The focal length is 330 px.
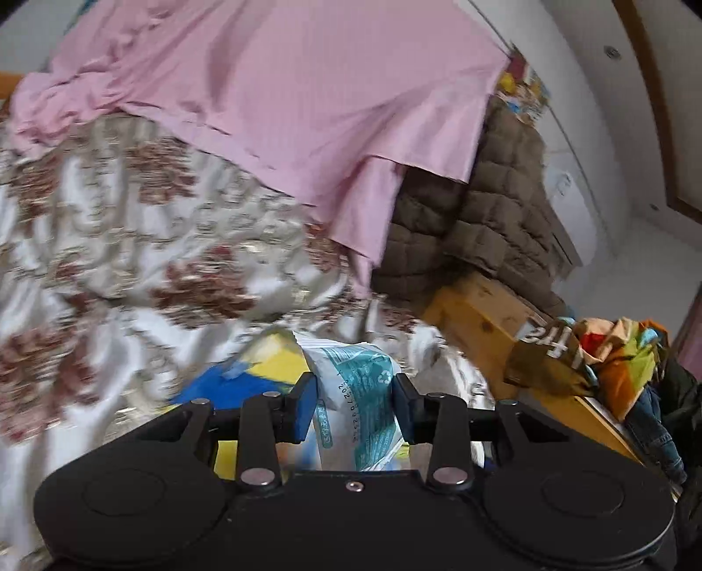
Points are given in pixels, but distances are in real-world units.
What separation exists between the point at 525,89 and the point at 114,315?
5.573 feet

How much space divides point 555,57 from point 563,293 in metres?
1.64

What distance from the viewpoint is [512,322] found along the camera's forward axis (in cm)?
64.2

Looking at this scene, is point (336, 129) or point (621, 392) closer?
point (621, 392)

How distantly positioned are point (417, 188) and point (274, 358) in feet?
1.88

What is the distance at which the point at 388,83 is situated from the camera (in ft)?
2.91

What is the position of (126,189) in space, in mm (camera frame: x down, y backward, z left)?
(-178, -400, 359)

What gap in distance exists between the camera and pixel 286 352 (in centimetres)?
45.3

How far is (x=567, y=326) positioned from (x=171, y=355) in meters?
0.65

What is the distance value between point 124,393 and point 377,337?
425 mm

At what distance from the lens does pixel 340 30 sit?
75.2 centimetres

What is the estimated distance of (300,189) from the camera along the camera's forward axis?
2.854 ft

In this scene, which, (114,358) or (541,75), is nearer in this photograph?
(114,358)

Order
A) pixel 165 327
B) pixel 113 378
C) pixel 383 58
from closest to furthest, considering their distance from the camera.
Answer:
pixel 113 378, pixel 165 327, pixel 383 58

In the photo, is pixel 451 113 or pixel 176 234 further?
pixel 451 113

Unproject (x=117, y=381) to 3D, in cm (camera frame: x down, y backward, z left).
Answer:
(7.5, -24.9, 22.8)

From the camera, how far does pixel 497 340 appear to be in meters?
0.62

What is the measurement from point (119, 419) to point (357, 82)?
3.386 feet

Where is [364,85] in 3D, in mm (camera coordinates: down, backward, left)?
(-681, -866, -29)

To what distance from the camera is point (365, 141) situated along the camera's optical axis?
87.0cm

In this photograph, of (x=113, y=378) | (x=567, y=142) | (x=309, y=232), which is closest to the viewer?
(x=113, y=378)

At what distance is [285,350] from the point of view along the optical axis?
454 mm

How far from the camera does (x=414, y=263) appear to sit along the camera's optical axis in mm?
770
